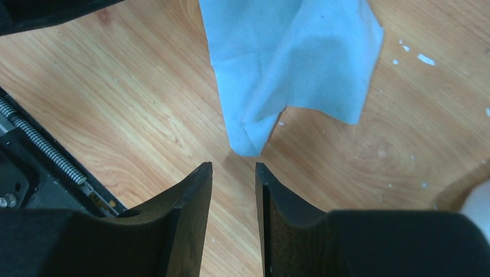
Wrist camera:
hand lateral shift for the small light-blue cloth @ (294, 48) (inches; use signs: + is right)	+1.2
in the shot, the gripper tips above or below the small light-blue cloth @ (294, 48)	below
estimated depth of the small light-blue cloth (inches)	4.7
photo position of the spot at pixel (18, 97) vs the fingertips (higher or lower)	higher
